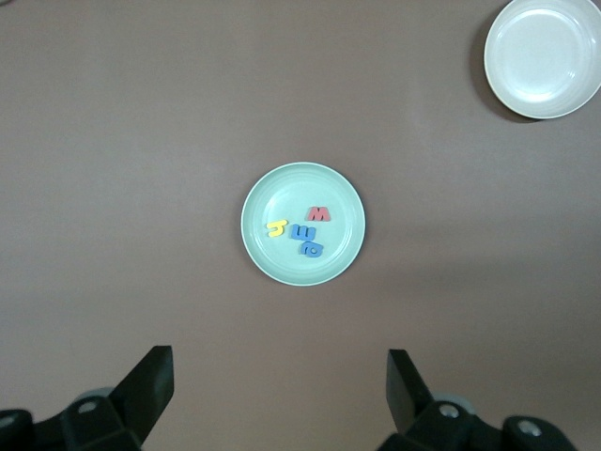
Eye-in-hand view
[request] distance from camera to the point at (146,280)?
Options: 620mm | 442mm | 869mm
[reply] 620mm
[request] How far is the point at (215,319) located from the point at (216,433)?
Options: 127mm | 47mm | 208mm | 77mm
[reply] 208mm
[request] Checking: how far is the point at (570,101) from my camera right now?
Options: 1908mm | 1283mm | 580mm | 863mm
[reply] 580mm
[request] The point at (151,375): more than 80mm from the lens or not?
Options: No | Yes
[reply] Yes
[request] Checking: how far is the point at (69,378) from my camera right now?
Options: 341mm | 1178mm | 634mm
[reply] 634mm
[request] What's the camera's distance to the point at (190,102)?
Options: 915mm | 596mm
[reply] 596mm
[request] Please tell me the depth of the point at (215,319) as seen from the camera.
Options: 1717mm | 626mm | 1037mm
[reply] 626mm
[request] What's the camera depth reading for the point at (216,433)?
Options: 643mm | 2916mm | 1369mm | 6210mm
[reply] 643mm
